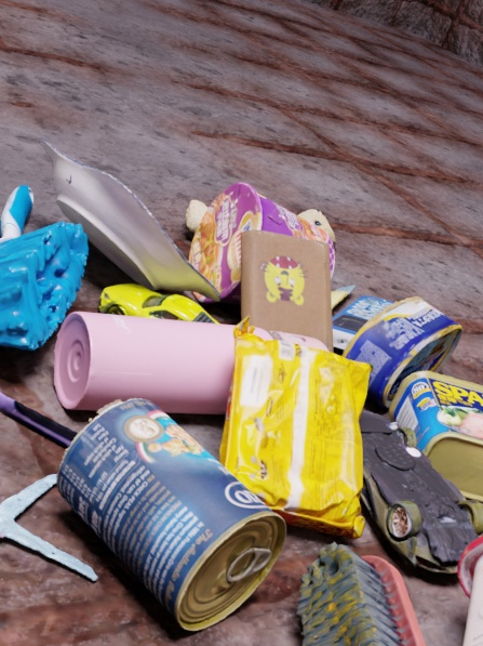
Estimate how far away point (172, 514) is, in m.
0.505
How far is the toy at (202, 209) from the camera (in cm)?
99.4
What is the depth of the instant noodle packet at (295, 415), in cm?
64.9
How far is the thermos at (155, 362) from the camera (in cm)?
69.5
